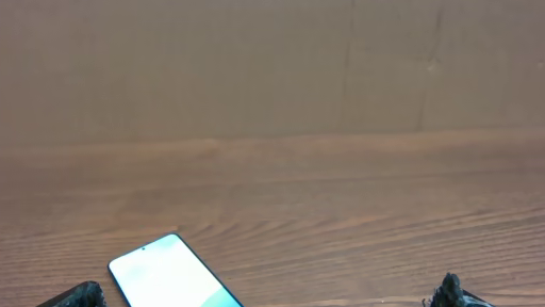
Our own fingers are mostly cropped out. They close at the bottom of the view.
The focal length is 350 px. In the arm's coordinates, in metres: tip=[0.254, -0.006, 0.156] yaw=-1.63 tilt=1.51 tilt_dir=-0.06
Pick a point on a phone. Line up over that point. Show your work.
Phone: at (180, 295)
Going straight down, the gripper lands: below the image
Gap right in the image ≈ -0.083 m
Gap up in the image ≈ 0.142 m
Image right, in the arm's axes = (cos(yaw), sin(yaw)) = (cos(-1.63), sin(-1.63)) = (-0.059, -0.998)
Image up, in the arm's axes = (-sin(yaw), cos(yaw)) = (0.998, -0.059)
Move = gap right × image right + gap up × image up = -0.083 × (-0.059, -0.998) + 0.142 × (0.998, -0.059) = (0.147, 0.074) m
Goal = tip + move = (0.254, -0.006) + (0.147, 0.074) = (0.401, 0.068) m
Distance to move = √(0.147² + 0.074²) = 0.165 m
Lined up before moving (within 0.02 m)? 0.165 ≥ 0.02, so no
